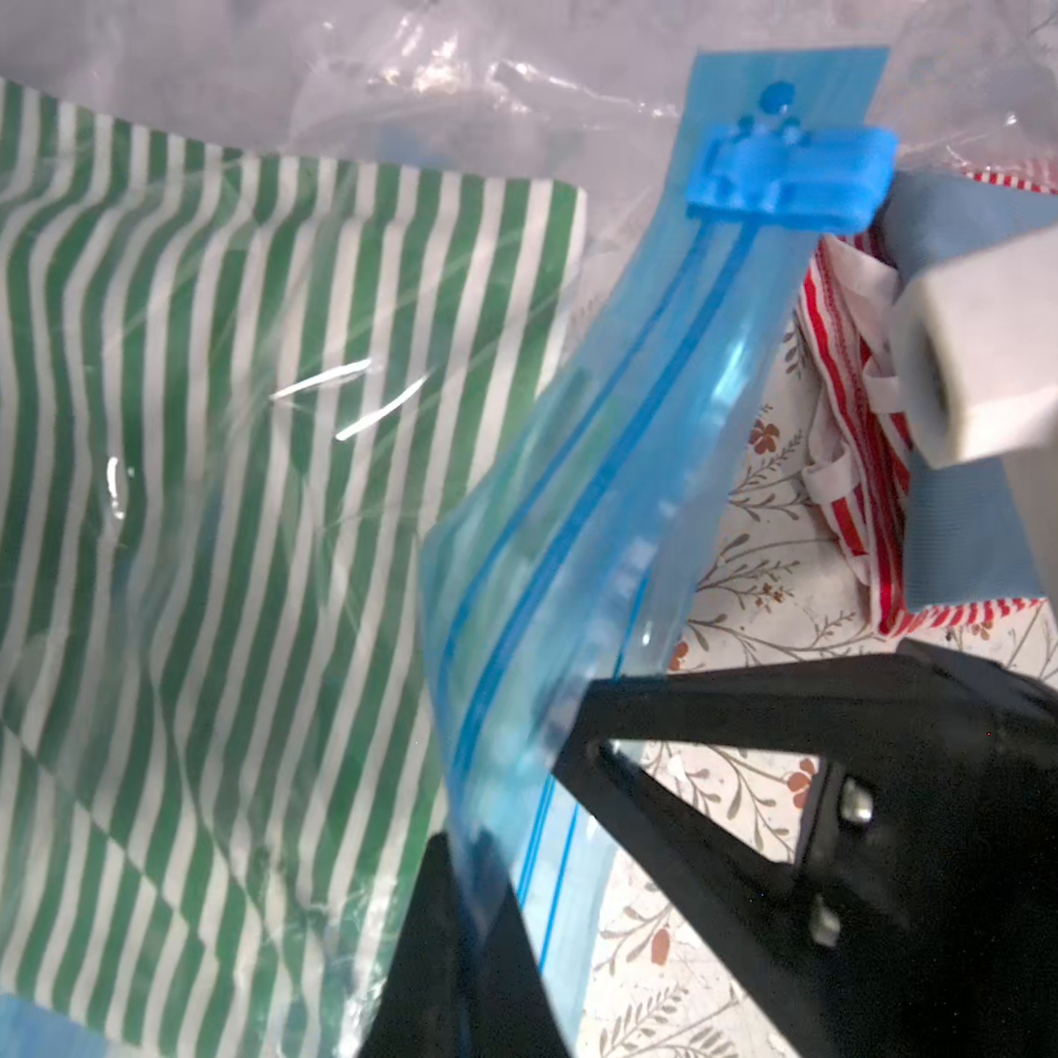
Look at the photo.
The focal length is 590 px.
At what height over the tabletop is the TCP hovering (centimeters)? 9.3
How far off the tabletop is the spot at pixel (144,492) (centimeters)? 1.5
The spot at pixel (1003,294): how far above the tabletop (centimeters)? 13.1
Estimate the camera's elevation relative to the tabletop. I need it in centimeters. 18.9
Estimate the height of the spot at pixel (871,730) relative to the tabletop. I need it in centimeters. 11.7
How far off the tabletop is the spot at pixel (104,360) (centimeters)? 1.7
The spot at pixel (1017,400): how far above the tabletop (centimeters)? 13.1
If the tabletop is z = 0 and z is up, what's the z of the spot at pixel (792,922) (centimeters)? 10.0
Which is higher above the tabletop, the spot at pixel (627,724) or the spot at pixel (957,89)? spot at pixel (627,724)
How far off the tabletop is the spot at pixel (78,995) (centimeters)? 0.0
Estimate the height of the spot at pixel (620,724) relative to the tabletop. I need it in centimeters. 7.9
